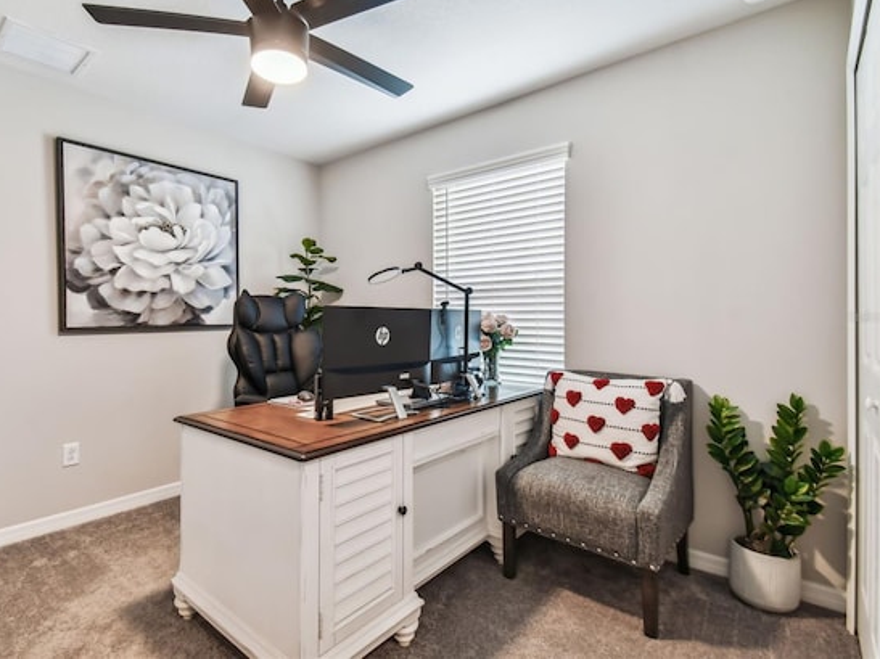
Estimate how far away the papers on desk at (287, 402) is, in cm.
213.9
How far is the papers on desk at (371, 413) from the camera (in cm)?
191.2
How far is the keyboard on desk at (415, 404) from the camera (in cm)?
211.6
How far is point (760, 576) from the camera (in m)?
1.833
